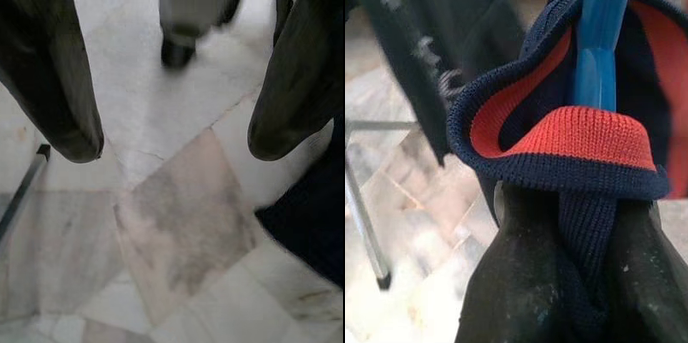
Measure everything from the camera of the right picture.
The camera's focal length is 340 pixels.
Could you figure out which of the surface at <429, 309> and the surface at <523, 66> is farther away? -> the surface at <429, 309>
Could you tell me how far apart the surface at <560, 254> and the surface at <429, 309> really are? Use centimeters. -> approx. 79.3 centimeters
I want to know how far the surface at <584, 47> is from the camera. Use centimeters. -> approx. 9.4 centimeters
